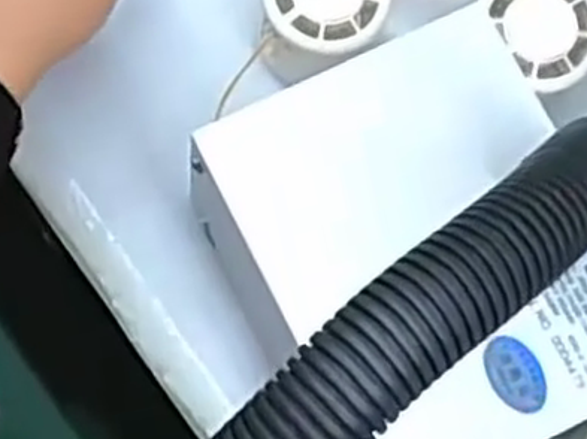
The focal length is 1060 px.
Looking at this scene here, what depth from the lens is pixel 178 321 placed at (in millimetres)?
485

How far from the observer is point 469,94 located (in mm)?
398

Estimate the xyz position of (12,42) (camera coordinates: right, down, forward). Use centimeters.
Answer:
(-10.4, -6.6, 38.5)

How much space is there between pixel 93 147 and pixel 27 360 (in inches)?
30.24

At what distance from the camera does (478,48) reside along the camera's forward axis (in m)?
0.407

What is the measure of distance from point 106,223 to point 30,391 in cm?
76.3

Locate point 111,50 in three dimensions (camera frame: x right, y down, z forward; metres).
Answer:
(-0.088, -0.082, 0.506)

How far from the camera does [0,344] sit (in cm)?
119.9

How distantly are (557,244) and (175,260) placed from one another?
0.236 m

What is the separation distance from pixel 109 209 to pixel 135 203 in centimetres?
1.2

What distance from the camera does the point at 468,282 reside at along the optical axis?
26.9cm

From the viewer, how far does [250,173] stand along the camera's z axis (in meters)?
0.397

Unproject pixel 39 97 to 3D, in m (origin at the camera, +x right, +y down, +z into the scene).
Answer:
(-0.123, -0.059, 0.505)

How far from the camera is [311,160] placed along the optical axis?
0.397 meters

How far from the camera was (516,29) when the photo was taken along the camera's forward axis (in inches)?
18.67

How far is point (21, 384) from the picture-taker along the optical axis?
3.922ft

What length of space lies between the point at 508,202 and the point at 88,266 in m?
0.252
